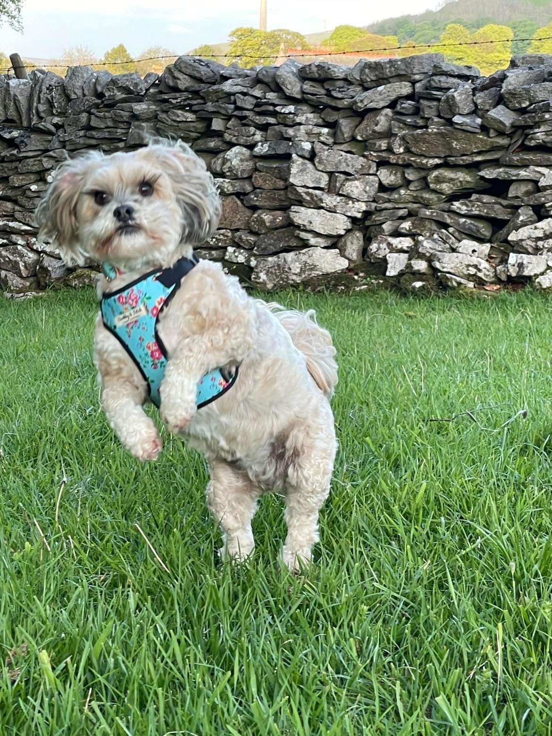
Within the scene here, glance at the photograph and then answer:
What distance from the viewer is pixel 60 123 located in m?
10.8

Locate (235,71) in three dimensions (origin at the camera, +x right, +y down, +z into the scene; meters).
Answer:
(-0.59, -4.30, 10.07)

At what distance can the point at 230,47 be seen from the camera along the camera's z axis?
25.0m

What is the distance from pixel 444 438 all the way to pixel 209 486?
1.39 meters

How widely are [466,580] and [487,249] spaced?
688cm

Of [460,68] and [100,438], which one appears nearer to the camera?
[100,438]

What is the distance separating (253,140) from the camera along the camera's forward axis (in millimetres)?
9805

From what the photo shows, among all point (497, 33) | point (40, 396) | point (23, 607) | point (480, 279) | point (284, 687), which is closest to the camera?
point (284, 687)

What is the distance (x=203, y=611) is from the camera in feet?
7.47

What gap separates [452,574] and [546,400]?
6.40ft

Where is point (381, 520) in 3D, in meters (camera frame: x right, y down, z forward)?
(0.43, 0.62, 2.81)

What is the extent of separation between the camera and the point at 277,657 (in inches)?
79.9

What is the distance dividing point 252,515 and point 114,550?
57 centimetres

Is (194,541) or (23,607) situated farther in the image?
(194,541)

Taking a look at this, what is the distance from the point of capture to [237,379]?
8.47ft

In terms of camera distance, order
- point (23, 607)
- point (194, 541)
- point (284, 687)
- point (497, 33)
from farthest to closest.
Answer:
point (497, 33)
point (194, 541)
point (23, 607)
point (284, 687)

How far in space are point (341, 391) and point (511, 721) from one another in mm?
2940

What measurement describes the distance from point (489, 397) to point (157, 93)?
26.1 feet

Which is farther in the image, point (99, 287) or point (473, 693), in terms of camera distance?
point (99, 287)

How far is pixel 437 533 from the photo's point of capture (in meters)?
2.76

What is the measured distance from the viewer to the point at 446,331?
6516 millimetres

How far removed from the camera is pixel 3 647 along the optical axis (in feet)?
6.89

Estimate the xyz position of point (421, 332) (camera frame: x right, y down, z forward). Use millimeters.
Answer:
(1356, -328, 6477)
